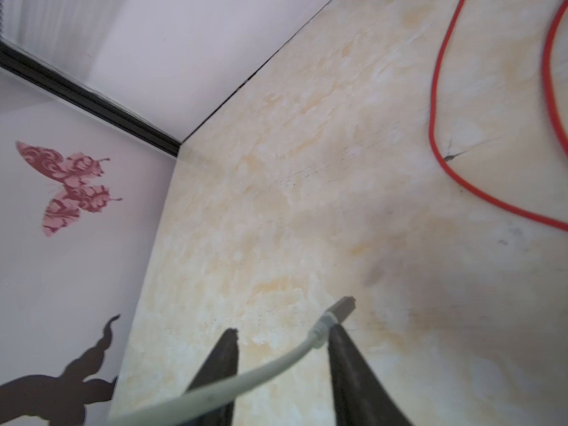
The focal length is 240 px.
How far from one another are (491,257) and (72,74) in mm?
731

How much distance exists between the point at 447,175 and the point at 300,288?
13.8cm

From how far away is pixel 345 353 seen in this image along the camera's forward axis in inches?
3.04

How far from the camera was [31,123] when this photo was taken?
1.514 feet

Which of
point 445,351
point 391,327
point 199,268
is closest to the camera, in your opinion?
point 445,351

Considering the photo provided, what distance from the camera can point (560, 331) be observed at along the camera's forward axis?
0.109 meters

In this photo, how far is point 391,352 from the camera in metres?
0.151

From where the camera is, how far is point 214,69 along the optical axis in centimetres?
47.3

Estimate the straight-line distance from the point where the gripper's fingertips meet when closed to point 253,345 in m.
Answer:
0.154

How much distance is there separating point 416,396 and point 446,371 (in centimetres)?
2.1

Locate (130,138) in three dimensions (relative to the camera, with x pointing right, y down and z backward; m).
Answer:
(-0.388, -0.176, -0.593)

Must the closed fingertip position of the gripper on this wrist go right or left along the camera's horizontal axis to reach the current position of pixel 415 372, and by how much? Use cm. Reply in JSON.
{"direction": "right", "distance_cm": 7.6}

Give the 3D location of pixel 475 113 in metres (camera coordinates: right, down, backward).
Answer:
(0.127, -0.062, -0.157)

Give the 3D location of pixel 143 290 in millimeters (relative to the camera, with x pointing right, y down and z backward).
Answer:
(-273, 140, -469)

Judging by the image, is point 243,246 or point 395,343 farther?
point 243,246

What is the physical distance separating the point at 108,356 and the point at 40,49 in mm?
577

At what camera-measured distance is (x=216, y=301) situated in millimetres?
294

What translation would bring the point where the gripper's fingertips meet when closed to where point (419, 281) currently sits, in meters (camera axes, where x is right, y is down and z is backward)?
(0.086, -0.006, -0.055)

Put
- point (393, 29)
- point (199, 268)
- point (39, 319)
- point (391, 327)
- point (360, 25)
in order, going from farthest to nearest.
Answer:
point (39, 319), point (199, 268), point (360, 25), point (393, 29), point (391, 327)

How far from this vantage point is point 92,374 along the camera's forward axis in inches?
17.89

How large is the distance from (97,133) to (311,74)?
0.525 metres

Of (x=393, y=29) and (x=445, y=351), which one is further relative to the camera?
(x=393, y=29)

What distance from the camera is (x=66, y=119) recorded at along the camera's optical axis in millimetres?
505

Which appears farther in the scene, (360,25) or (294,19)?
(294,19)

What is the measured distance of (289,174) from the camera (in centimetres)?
27.3

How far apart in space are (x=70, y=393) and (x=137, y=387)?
178 millimetres

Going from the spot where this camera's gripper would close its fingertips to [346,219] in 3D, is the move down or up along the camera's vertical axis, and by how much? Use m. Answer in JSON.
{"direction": "up", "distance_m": 0.041}
